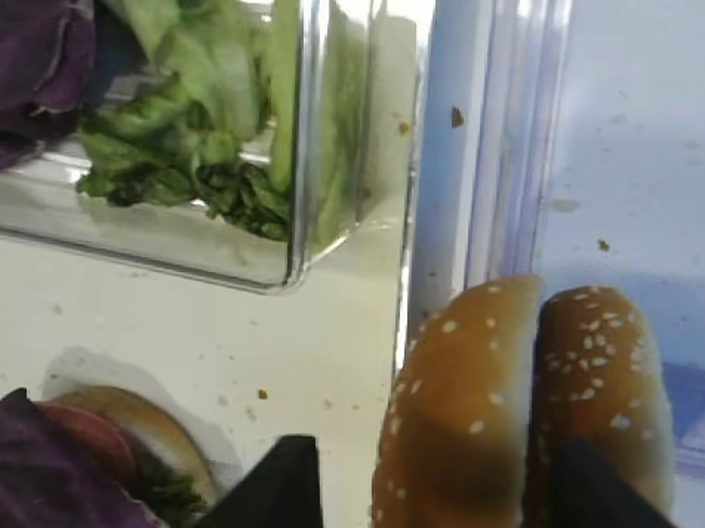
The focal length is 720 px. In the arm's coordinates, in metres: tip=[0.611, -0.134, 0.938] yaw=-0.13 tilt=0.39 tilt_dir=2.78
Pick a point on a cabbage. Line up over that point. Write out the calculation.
Cabbage: at (25, 12)
Going straight down, the gripper lands at: (450, 470)
Offset right in the picture ≈ -0.159 m
Offset up in the picture ≈ 0.083 m
Picture right, in the arm's axes = (cos(yaw), sin(yaw)) = (cos(-0.13), sin(-0.13)) = (0.992, -0.130)
Picture up, in the arm's axes = (-sin(yaw), cos(yaw)) = (0.130, 0.992)
Move = offset right * picture right + offset up * picture up = -0.159 * (0.992, -0.130) + 0.083 * (0.130, 0.992) = (-0.147, 0.103) m
Goal = tip + move = (0.611, -0.134) + (-0.147, 0.103) = (0.464, -0.031) m
Distance to move = sqrt((-0.147)^2 + 0.103^2) = 0.179 m
Lined up already (within 0.02 m)? 0.179 >= 0.02, so no
